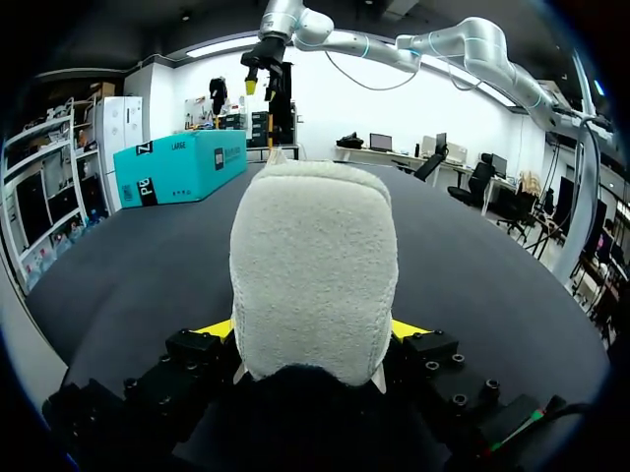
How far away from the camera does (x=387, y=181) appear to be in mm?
620

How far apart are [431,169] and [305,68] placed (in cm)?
232.8

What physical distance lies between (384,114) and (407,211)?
3094 mm

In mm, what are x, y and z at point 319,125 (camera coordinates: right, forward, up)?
(92, 2738, 1713)

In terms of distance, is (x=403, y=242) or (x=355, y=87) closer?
(x=403, y=242)

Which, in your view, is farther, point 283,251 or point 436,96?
point 436,96

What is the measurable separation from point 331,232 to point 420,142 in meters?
3.65

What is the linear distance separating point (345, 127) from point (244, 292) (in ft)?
10.58

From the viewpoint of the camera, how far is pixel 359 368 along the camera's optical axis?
0.06 m

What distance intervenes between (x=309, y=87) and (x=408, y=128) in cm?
166.1

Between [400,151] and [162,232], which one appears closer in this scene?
[162,232]

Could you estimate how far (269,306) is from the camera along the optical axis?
2.55 inches

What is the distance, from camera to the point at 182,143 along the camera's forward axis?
1.091ft

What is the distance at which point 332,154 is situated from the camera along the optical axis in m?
2.95

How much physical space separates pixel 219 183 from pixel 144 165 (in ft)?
0.69

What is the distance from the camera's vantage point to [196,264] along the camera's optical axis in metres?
0.21

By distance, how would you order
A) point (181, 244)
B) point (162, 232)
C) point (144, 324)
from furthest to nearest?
point (162, 232), point (181, 244), point (144, 324)

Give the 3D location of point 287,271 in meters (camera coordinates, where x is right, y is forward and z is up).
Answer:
(-0.008, 0.064, -0.010)

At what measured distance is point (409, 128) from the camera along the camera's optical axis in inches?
107.16

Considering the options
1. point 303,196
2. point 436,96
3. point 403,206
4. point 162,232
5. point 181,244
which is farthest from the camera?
point 436,96

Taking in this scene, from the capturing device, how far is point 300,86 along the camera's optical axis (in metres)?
2.45

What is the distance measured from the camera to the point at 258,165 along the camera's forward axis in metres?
0.83

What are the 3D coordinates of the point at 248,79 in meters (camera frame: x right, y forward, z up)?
(-0.153, 0.364, 0.384)
